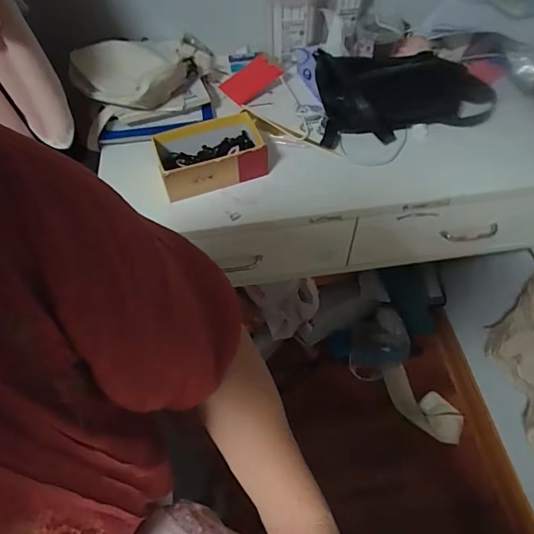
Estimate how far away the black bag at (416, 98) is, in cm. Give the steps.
Opposite edges: (320, 101), (494, 90)
Real size ~ 32.8 cm
Size in the image = sqrt((494 - 320)**2 + (101 - 90)**2) = 174 px
Focal length ~ 420 px
Distance = focal length * real size / size in the image = 420 * 32.8 / 174 = 79.2 cm
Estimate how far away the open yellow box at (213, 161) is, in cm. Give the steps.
Opposite edges: (159, 170), (265, 142)
Real size ~ 18.9 cm
Size in the image = sqrt((265 - 159)**2 + (170 - 142)**2) = 110 px
Distance = focal length * real size / size in the image = 420 * 18.9 / 110 = 72.2 cm
